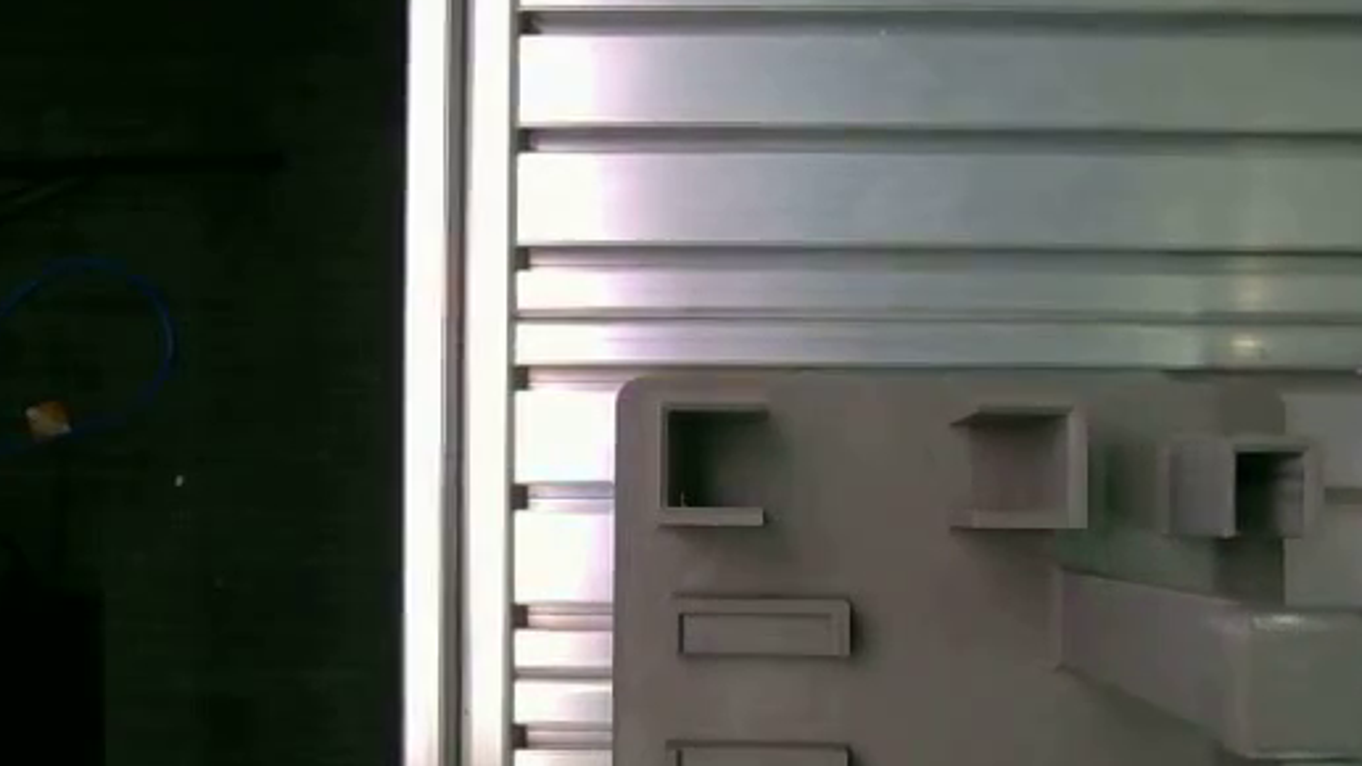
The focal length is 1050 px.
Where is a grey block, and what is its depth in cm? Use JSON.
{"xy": [1278, 682], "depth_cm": 19.9}
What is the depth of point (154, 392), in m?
1.21
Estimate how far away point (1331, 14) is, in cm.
34.6
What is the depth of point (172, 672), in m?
1.20
